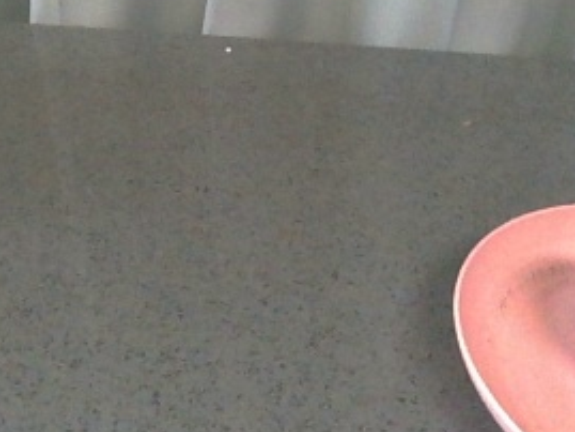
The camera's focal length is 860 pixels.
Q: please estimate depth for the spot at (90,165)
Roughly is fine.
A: 0.56 metres
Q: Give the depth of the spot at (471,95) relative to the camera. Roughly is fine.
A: 0.68 metres
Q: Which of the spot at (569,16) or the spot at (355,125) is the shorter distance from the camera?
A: the spot at (355,125)
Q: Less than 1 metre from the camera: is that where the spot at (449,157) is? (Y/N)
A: Y
